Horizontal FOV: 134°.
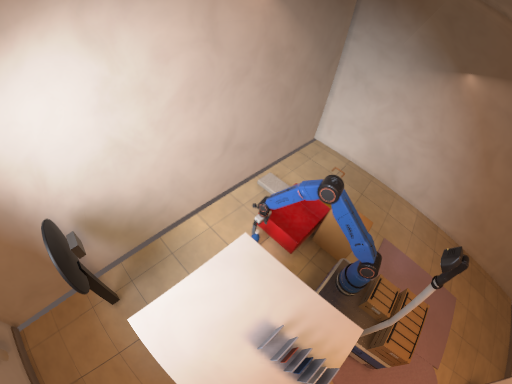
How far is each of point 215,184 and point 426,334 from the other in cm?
257.0

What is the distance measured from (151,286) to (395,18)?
3.62 metres

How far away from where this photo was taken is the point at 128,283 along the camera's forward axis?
4.657 feet

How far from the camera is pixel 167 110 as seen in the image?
1.18m

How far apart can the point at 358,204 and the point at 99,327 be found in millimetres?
2843

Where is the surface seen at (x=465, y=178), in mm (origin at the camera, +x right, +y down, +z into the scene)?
(2602, -168, 1833)

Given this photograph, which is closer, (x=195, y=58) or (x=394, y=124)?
(x=195, y=58)

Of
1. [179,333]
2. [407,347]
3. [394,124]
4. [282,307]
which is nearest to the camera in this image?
[179,333]

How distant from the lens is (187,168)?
1625mm

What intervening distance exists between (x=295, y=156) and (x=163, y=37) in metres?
2.26

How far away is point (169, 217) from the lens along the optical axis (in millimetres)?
1796

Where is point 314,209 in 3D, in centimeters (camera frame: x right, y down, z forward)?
(59.6, 17.8, 217.6)

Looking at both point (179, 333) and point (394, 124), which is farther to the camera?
point (394, 124)

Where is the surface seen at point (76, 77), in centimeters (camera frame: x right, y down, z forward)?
(-80.3, -51.2, 65.0)

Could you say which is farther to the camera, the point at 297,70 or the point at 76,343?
the point at 297,70

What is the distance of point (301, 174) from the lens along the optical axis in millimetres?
2617

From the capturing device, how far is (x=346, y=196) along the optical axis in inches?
41.84

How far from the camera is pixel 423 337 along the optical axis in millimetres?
1301

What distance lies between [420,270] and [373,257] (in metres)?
1.43

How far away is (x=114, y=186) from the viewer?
1.18m

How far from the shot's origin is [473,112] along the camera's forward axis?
1461 mm

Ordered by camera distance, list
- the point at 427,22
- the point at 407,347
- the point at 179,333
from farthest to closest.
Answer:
the point at 427,22, the point at 407,347, the point at 179,333

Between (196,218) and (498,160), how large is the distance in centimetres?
348.4
